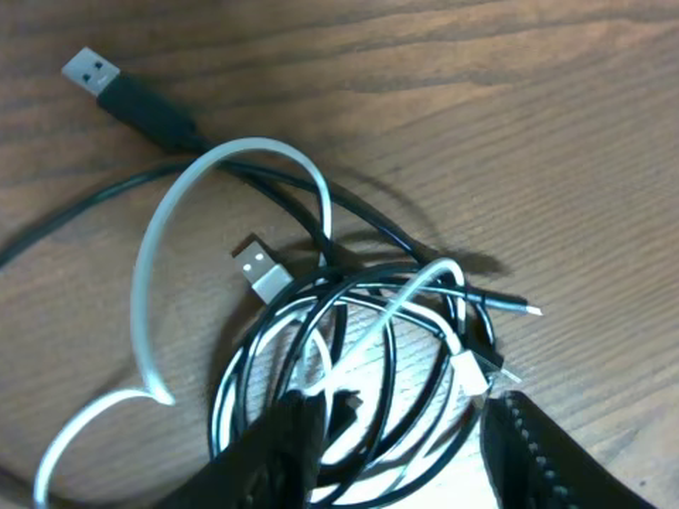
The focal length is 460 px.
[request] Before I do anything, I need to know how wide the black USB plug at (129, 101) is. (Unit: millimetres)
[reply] 14 millimetres
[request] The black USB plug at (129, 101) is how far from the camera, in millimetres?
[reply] 154 millimetres
